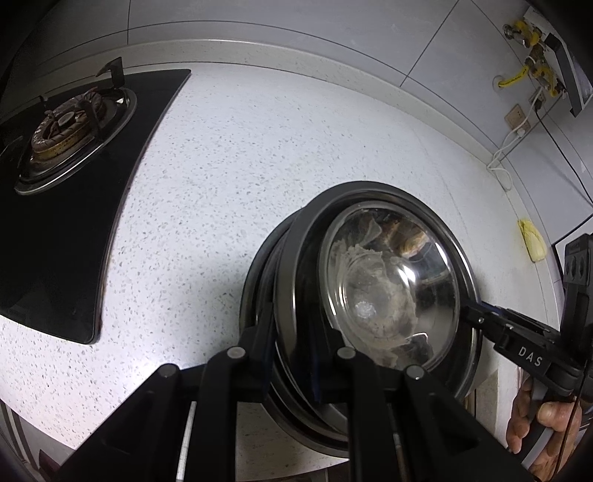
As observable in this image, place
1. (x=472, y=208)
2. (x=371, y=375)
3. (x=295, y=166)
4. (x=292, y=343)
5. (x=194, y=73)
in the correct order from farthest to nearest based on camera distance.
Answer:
(x=472, y=208)
(x=194, y=73)
(x=295, y=166)
(x=292, y=343)
(x=371, y=375)

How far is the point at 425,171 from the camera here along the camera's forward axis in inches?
12.14

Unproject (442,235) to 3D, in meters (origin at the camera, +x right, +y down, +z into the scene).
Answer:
(0.130, -0.012, 0.170)

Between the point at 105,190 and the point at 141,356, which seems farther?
the point at 105,190

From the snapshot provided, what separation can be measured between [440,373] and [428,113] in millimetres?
566

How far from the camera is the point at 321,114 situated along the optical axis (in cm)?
28.4

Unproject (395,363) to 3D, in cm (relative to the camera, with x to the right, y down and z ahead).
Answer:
(6.9, 7.7, 12.9)

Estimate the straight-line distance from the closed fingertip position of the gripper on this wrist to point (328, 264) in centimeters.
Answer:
3.3

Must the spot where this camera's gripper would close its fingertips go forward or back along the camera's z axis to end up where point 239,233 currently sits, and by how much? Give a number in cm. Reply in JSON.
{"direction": "forward", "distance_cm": 3.7}

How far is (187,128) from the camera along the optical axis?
202mm

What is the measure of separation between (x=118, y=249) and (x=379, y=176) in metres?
0.278

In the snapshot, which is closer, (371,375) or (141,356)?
(371,375)

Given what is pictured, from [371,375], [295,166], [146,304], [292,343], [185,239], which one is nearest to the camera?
[371,375]

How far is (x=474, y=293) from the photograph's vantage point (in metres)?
0.153

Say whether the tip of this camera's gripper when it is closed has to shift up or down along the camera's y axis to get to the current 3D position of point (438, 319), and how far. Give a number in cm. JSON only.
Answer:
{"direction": "down", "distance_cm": 2.1}

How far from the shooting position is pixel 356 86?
37.1cm

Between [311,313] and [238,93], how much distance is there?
0.300 metres

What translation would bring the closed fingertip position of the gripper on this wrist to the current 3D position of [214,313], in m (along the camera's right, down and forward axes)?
(-0.051, 0.007, 0.006)

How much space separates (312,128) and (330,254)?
0.196m

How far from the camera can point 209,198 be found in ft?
0.566

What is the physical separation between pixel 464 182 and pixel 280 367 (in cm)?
49.2

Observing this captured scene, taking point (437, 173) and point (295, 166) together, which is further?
point (437, 173)

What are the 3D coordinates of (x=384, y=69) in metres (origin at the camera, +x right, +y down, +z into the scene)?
(0.187, -0.374, 0.337)

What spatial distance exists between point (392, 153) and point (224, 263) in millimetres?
282

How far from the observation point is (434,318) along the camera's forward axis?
153mm

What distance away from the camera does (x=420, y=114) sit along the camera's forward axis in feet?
1.382

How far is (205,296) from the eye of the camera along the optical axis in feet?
0.458
